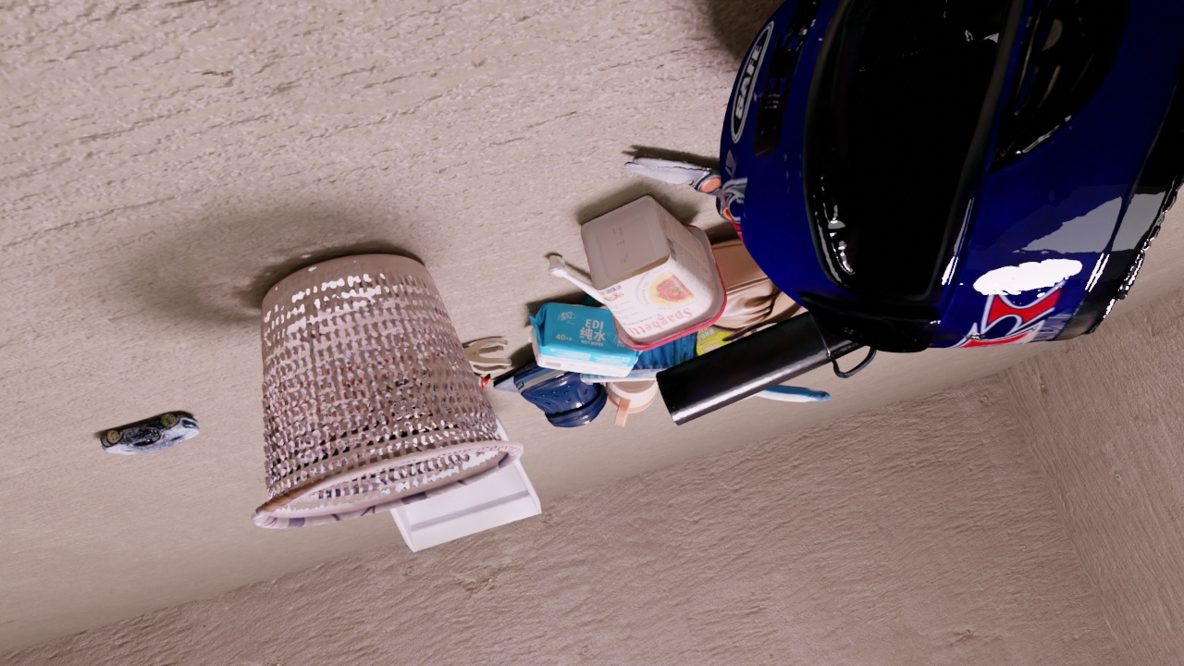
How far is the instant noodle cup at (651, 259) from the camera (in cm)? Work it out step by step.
Edges: (626, 203), (686, 334)
Actual size parallel to the image plane: about 13.8 cm
Size in the image = sqrt((686 - 626)^2 + (334 - 203)^2) = 144 px
Focal length: about 850 px
Depth = focal length * actual size / size in the image = 850 * 13.8 / 144 = 81.5 cm
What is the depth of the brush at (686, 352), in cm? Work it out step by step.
Edges: (582, 375), (830, 397)
Actual size parallel to the image plane: about 30.9 cm
Size in the image = sqrt((830 - 582)^2 + (397 - 375)^2) = 249 px
Depth = focal length * actual size / size in the image = 850 * 30.9 / 249 = 105.5 cm
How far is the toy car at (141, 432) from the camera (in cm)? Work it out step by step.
Edges: (103, 449), (197, 421)
Actual size parallel to the image plane: about 11.1 cm
Size in the image = sqrt((197 - 103)^2 + (449 - 421)^2) = 98 px
Depth = focal length * actual size / size in the image = 850 * 11.1 / 98 = 96.3 cm
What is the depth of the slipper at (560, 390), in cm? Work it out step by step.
Edges: (514, 375), (598, 415)
Actual size parallel to the image plane: about 13.3 cm
Size in the image = sqrt((598 - 514)^2 + (415 - 375)^2) = 93 px
Depth = focal length * actual size / size in the image = 850 * 13.3 / 93 = 121.6 cm
